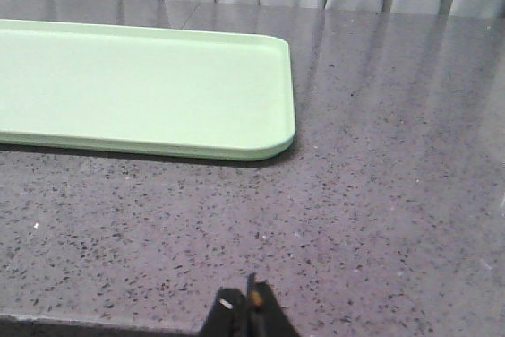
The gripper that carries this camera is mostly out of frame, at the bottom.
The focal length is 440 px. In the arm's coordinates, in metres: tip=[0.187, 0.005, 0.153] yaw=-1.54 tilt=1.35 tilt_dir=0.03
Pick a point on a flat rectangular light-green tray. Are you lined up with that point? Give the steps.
Flat rectangular light-green tray: at (124, 85)
Going straight down, the gripper lands: below the image
Offset right in the image ≈ -0.100 m
Offset up in the image ≈ 0.289 m
Image right, in the arm's axes = (cos(yaw), sin(yaw)) = (cos(-1.54), sin(-1.54)) = (0.031, -1.000)
Image up, in the arm's axes = (-sin(yaw), cos(yaw)) = (1.000, 0.031)
Move = offset right * image right + offset up * image up = -0.100 * (0.031, -1.000) + 0.289 * (1.000, 0.031) = (0.286, 0.109) m
Target = tip + move = (0.187, 0.005) + (0.286, 0.109) = (0.473, 0.114) m
Distance to move = sqrt(0.286^2 + 0.109^2) = 0.306 m
Lined up (within 0.02 m)? 0.306 >= 0.02, so no
